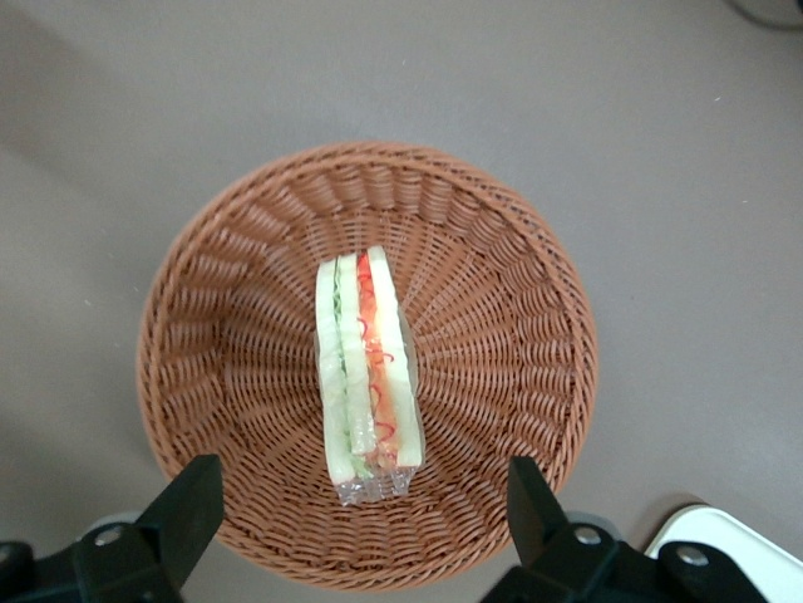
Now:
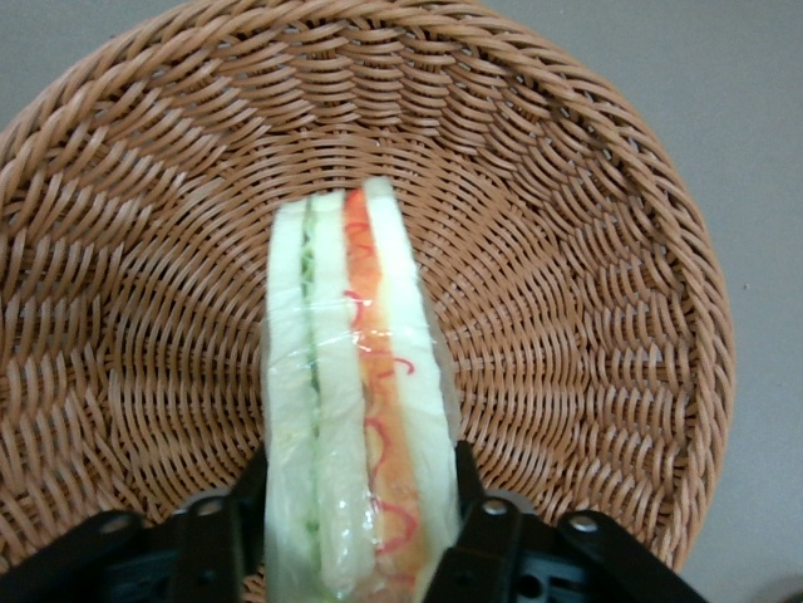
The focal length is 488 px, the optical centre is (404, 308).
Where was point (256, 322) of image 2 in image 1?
[311, 332]
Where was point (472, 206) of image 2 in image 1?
[440, 256]
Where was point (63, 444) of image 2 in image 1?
[203, 406]
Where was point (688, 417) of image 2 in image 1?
[571, 384]
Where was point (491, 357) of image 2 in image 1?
[454, 349]
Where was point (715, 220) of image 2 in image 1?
[609, 255]
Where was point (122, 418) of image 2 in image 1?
[233, 391]
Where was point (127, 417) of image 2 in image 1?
[236, 391]
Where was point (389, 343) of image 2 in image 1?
[381, 346]
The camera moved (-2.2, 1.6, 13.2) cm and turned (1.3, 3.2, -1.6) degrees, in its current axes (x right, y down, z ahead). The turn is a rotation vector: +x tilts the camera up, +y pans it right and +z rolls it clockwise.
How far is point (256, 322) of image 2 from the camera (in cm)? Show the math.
In image 1: (311, 332)
Lens distortion: small
With the camera's turn undone = (311, 332) rotated by (-1.3, -3.2, 1.6) degrees = (281, 340)
Parallax in x = 281 − 256 = 25 px
Pixels from centre = 281 − 404 = -123 px
Depth = (focal length × move right − pixels from centre × move ahead) ÷ parallax = (488 × (-2.2) − (-123) × 13.2) ÷ 25 = (-1073.6 − (-1623.6)) ÷ 25 = 550 ÷ 25 = 22.0 cm
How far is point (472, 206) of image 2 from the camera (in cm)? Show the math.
In image 1: (440, 256)
Lens distortion: small
With the camera's turn undone = (440, 256) rotated by (-1.3, -3.2, 1.6) degrees = (414, 268)
Parallax in y = 268 − 206 = 62 px
Pixels from centre = 268 − 308 = -40 px
Depth = (focal length × move down − pixels from centre × move ahead) ÷ parallax = (488 × 1.6 − (-40) × 13.2) ÷ 62 = (780.8 − (-528)) ÷ 62 = 1308.8 ÷ 62 = 21.1 cm
